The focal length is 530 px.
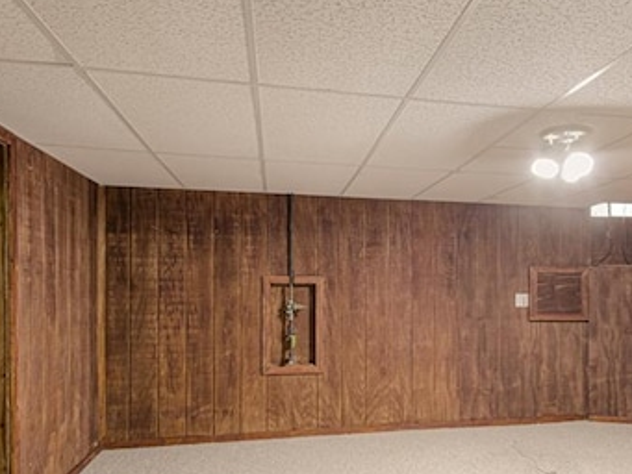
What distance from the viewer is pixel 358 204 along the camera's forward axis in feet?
15.2

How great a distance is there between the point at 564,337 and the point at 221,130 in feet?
11.6

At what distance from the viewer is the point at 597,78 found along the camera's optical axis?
1.80 metres

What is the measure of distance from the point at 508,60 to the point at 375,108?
0.69m

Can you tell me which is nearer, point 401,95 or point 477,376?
point 401,95

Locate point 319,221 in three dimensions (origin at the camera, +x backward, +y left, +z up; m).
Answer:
(-4.59, -0.07, 0.13)

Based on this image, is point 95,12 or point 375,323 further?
point 375,323

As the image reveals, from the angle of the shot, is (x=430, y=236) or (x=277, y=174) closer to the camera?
(x=277, y=174)

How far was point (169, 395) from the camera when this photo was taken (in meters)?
4.38

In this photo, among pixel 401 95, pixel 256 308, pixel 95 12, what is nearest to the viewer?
pixel 95 12

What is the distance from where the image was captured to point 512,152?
9.48 feet

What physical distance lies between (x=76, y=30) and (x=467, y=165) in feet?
7.36

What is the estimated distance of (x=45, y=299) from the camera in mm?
3349

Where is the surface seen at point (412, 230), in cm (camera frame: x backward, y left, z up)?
(-461, -87, 6)

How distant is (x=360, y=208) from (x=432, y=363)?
1.51 meters

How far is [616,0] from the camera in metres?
1.30

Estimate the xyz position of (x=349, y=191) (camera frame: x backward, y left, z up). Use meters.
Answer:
(-4.35, -0.30, 0.36)

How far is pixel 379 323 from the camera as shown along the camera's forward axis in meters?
4.52

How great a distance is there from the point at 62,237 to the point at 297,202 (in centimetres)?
171

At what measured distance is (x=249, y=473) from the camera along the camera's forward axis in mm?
3574

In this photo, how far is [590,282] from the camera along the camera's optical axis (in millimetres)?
4477

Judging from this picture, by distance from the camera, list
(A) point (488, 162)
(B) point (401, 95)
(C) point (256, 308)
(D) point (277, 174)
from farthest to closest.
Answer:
(C) point (256, 308), (D) point (277, 174), (A) point (488, 162), (B) point (401, 95)

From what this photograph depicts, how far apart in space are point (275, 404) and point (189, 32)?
3378 mm
